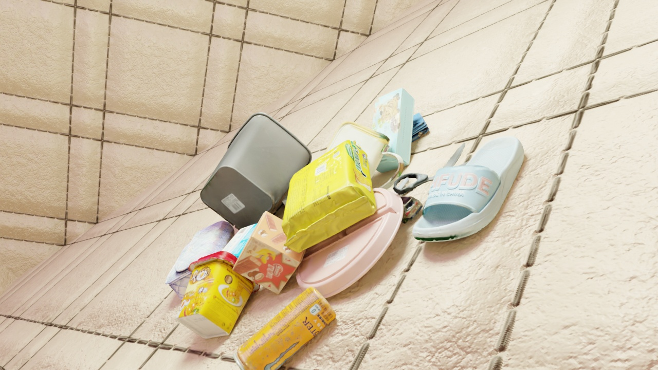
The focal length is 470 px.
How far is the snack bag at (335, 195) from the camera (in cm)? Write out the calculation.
Edges: (281, 224), (371, 176)
Real size ~ 18.0 cm
Size in the image = sqrt((371 - 281)**2 + (224 - 176)**2) = 102 px
Depth = focal length * real size / size in the image = 470 * 18.0 / 102 = 82.9 cm
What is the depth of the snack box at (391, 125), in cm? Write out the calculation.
Edges: (394, 90), (389, 170)
Real size ~ 17.1 cm
Size in the image = sqrt((394 - 389)**2 + (170 - 90)**2) = 80 px
Depth = focal length * real size / size in the image = 470 * 17.1 / 80 = 100.5 cm
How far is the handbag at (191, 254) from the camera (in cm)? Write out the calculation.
Edges: (225, 221), (170, 287)
Real size ~ 20.3 cm
Size in the image = sqrt((225 - 170)**2 + (287 - 221)**2) = 86 px
Depth = focal length * real size / size in the image = 470 * 20.3 / 86 = 110.9 cm
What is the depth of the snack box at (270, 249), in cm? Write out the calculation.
Edges: (282, 219), (249, 279)
Real size ~ 12.1 cm
Size in the image = sqrt((282 - 249)**2 + (279 - 219)**2) = 68 px
Depth = focal length * real size / size in the image = 470 * 12.1 / 68 = 83.6 cm
